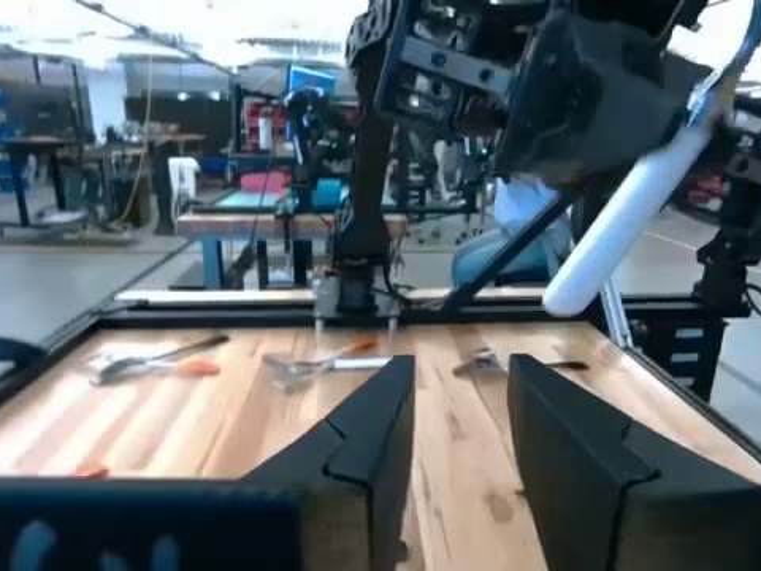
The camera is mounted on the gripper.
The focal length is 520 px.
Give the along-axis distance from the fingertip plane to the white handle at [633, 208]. 70 millimetres
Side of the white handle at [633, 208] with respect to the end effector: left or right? right
